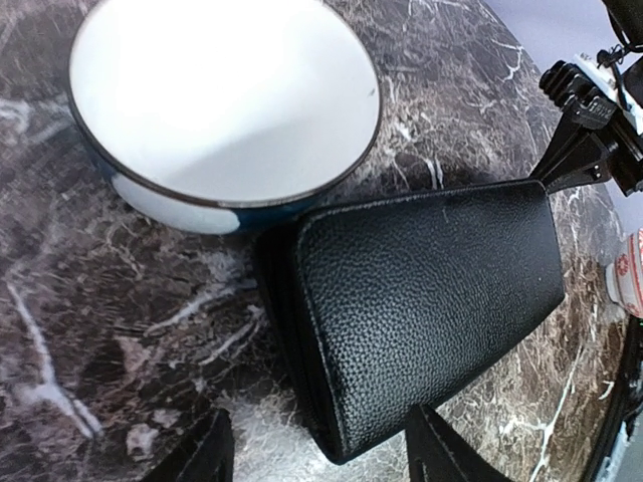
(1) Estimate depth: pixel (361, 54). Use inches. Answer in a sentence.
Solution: Pixel (361, 54) lies at roughly 4.9 in from the camera.
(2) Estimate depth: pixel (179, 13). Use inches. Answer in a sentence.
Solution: Pixel (179, 13) lies at roughly 4.2 in from the camera.
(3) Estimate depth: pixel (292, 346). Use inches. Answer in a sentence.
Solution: Pixel (292, 346) lies at roughly 5.0 in from the camera.
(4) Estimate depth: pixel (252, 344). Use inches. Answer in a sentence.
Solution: Pixel (252, 344) lies at roughly 5.5 in from the camera.
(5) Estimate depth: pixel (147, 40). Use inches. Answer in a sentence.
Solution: Pixel (147, 40) lies at roughly 4.1 in from the camera.
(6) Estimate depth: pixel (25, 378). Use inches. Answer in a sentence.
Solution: Pixel (25, 378) lies at roughly 3.8 in from the camera.
